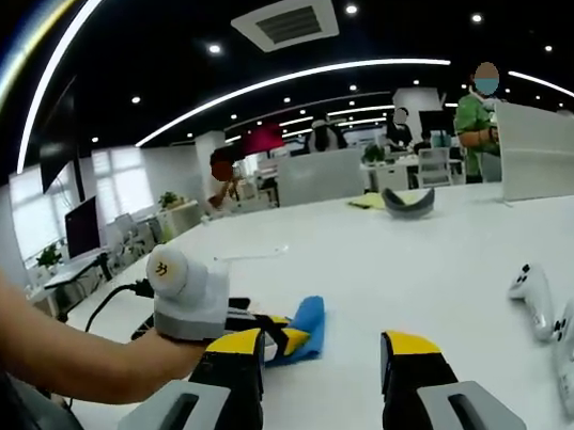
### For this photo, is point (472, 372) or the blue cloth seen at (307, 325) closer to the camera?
Point (472, 372)

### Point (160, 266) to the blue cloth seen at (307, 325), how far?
19.2 cm

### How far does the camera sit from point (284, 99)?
503.2 cm

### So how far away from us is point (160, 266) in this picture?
14.5 cm

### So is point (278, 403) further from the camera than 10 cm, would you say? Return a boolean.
True

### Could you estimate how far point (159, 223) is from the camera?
403.1 cm

